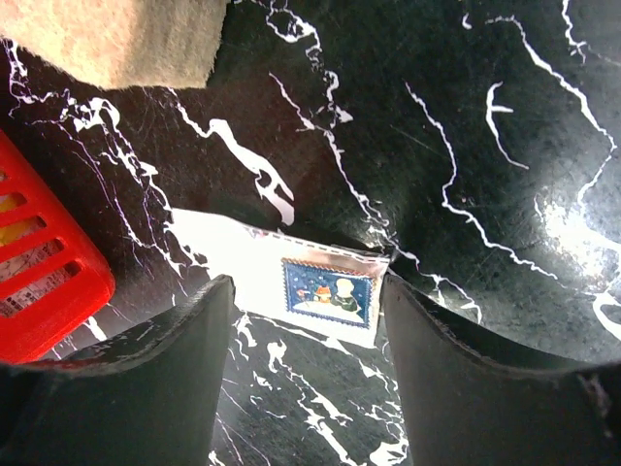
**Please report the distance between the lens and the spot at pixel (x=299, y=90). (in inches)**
roughly 5.3 in

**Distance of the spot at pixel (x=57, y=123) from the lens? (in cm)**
roughly 18.6 cm

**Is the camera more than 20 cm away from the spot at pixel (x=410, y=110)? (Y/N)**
N

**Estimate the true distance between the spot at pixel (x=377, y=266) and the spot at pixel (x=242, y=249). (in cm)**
roughly 6.0 cm

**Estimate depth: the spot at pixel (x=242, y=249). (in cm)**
roughly 16.6 cm

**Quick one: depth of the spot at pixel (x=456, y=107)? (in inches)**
roughly 4.6 in

